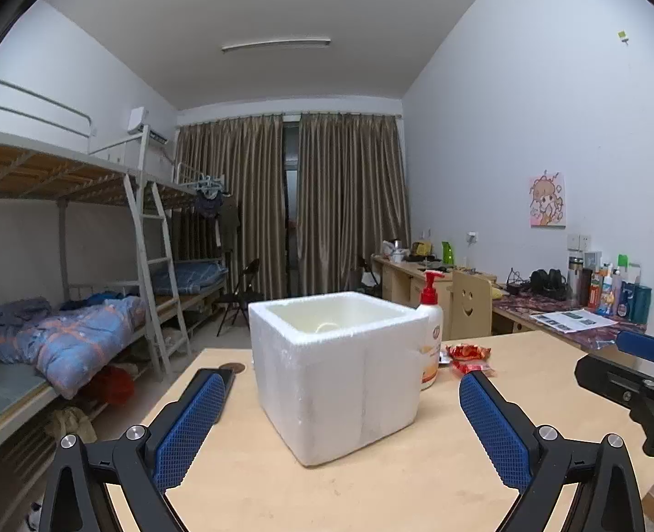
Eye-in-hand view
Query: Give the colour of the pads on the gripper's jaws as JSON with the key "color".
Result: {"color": "blue"}
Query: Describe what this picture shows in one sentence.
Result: Two gripper arms with blue pads reach toward an open white foam box on a light wooden table in a dorm-style room with bunk beds, desks and drawn curtains.
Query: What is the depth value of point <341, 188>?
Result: Maybe 366.3 centimetres.
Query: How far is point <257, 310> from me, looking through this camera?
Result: Maybe 34.2 centimetres.
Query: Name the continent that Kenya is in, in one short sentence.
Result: Kenya is in Africa.
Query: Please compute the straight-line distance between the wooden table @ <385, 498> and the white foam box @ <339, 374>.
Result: It comes to 14.2 centimetres.
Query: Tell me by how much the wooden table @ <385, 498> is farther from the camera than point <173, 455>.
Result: 14.4 centimetres, approximately.
